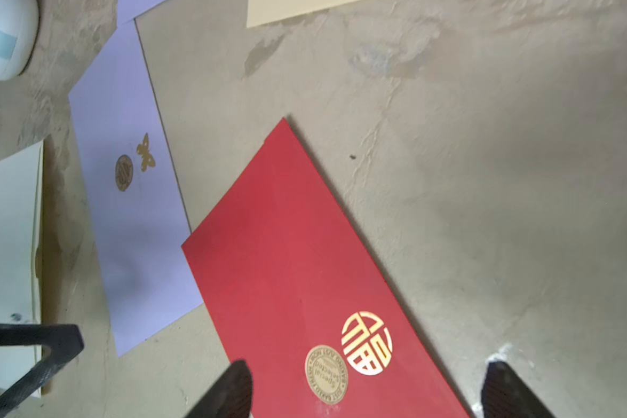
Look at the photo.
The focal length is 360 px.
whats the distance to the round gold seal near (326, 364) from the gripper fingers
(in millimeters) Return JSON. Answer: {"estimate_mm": 89}
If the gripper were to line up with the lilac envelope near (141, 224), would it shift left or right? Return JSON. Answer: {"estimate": "left"}
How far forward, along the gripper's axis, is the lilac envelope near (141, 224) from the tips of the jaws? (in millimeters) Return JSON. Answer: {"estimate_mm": 155}
